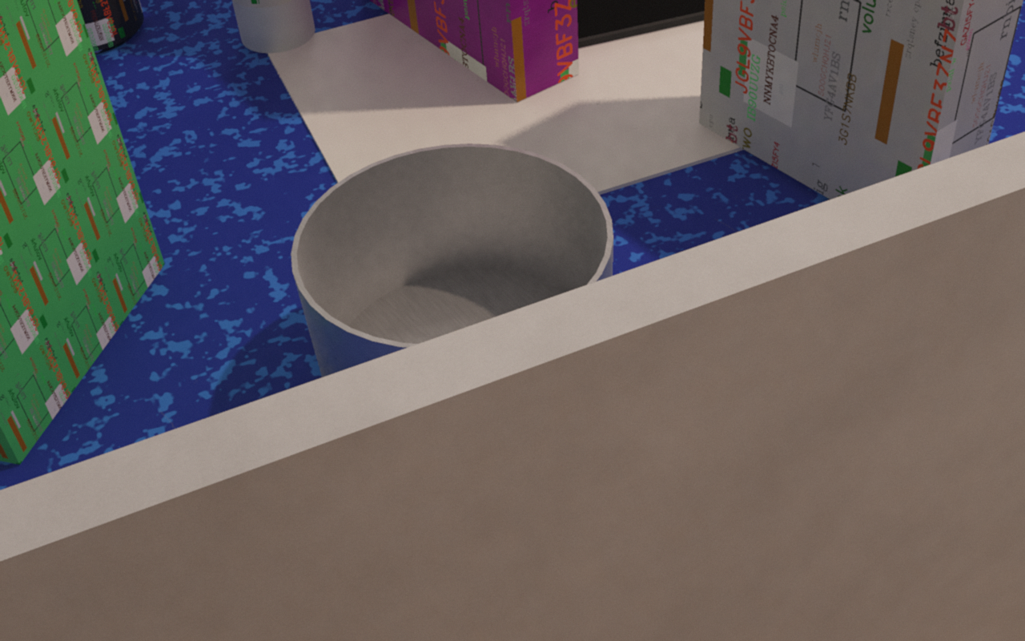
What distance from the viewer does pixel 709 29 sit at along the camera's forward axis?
2.678 ft

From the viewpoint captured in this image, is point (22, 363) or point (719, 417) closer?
point (719, 417)

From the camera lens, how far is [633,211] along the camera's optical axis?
81.0cm

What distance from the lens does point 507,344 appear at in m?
0.295

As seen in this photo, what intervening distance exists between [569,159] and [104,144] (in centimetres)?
30.9

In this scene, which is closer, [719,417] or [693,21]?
[719,417]

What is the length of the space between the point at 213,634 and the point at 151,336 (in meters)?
0.477

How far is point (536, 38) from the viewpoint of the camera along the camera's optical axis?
884 millimetres

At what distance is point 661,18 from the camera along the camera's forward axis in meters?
0.967

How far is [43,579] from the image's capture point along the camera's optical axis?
26.5cm

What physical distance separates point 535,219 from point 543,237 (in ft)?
0.041

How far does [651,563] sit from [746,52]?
51.1cm

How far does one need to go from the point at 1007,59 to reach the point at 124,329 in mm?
548

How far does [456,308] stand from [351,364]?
13.7cm

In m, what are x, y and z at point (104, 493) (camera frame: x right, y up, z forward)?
(-0.089, -0.038, 0.269)

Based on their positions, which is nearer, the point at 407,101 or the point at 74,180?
the point at 74,180

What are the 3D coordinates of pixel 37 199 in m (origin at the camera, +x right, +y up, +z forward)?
(-0.255, 0.065, 0.661)

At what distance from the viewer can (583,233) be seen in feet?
2.297

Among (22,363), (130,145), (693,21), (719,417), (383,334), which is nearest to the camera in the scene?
(719,417)

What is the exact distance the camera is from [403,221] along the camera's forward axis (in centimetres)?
73.5

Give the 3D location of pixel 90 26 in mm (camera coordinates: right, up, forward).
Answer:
(-336, 234, 982)

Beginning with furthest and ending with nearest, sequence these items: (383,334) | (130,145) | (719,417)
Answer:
(130,145) > (383,334) > (719,417)

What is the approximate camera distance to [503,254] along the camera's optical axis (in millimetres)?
759
